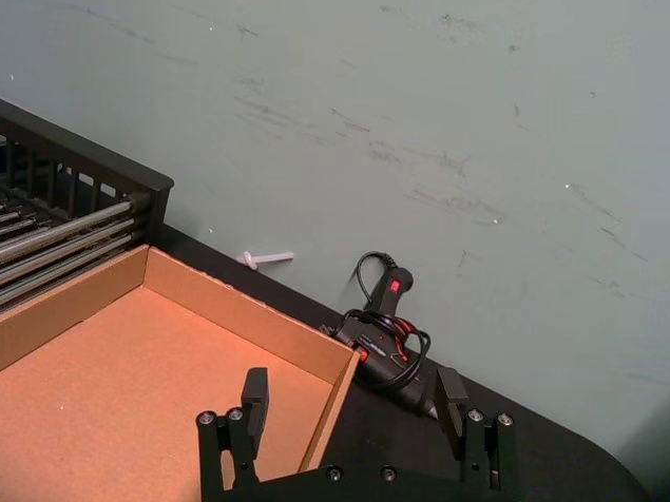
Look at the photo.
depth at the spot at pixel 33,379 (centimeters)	25.3
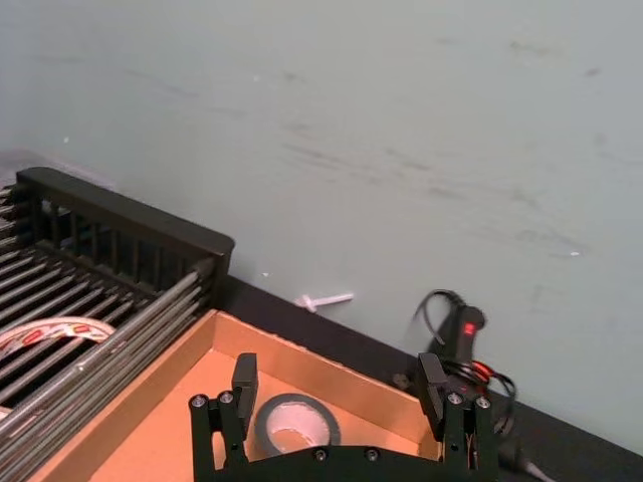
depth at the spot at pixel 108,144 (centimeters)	45.3
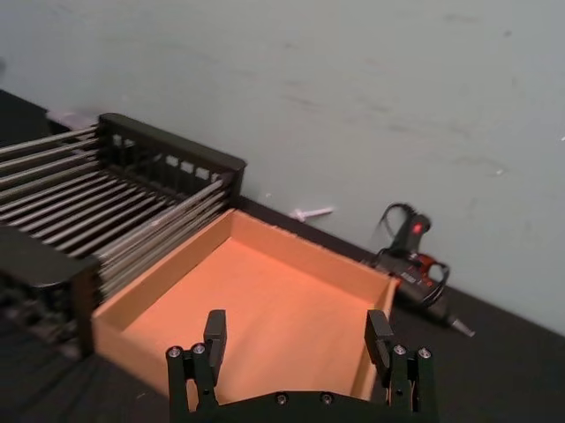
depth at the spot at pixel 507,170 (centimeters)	37.1
